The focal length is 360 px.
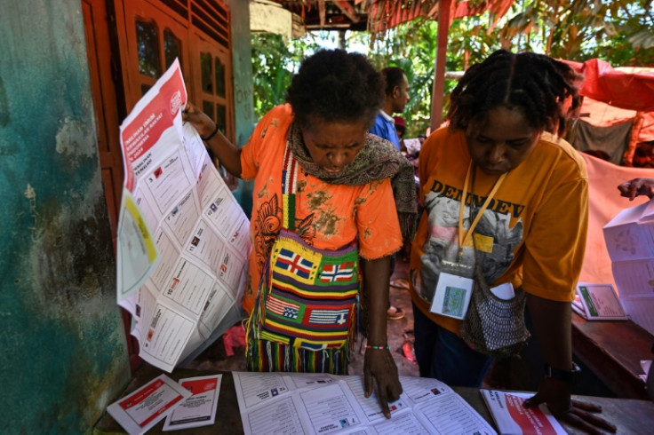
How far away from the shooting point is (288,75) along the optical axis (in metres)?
6.97

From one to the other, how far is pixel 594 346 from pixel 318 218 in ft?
5.97

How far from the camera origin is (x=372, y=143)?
1.08 m

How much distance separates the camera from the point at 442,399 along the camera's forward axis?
121 cm

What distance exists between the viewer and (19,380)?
807 millimetres

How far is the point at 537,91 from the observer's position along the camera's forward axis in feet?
3.26

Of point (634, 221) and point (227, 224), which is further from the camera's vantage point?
point (634, 221)

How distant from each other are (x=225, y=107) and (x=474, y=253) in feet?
6.71

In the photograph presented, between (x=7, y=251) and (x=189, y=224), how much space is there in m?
0.41

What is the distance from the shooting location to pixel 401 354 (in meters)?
2.80

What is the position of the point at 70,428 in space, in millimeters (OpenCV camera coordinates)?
(-701, 577, 978)

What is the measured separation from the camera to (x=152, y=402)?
1.16 m

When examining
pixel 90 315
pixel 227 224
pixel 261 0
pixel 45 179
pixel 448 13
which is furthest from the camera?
pixel 448 13

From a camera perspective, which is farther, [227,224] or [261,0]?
[261,0]

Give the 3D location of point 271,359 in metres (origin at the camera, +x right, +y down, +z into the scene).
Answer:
(-0.20, 0.51, 1.30)

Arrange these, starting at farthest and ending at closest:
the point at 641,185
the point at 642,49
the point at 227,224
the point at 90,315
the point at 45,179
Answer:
1. the point at 642,49
2. the point at 641,185
3. the point at 227,224
4. the point at 90,315
5. the point at 45,179

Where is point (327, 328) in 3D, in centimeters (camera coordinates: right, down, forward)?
(0, 38, 122)

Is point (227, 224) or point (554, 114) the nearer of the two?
point (554, 114)

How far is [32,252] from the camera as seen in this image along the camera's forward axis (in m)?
0.82

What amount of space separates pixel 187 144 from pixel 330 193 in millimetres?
437

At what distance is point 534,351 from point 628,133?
4744 millimetres

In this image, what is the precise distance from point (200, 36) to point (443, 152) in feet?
5.29

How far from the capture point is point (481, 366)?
4.58 feet
